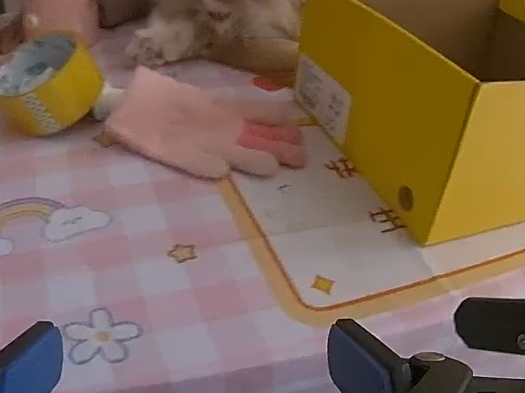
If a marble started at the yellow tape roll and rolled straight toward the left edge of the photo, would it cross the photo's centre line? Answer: No
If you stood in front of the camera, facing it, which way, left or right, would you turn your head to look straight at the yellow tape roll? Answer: Right
